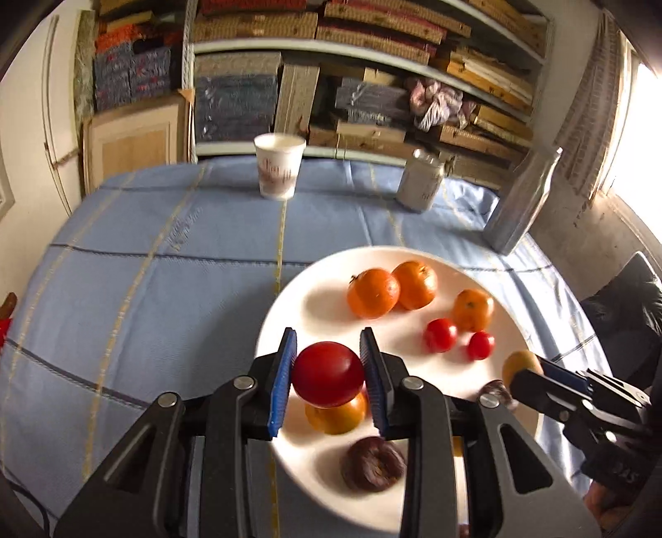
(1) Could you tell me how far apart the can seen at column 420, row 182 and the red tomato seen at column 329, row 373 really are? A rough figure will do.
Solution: Around 14 inches.
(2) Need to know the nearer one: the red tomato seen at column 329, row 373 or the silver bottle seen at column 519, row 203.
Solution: The red tomato.
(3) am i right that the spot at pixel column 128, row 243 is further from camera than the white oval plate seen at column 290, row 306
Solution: Yep.
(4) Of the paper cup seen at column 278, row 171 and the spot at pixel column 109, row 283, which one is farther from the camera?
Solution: The paper cup seen at column 278, row 171.
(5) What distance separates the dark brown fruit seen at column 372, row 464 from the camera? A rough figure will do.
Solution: Around 5 inches.
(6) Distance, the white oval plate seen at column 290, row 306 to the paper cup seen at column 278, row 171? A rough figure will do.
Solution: Around 8 inches.
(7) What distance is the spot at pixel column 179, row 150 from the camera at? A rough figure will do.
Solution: Around 35 inches.
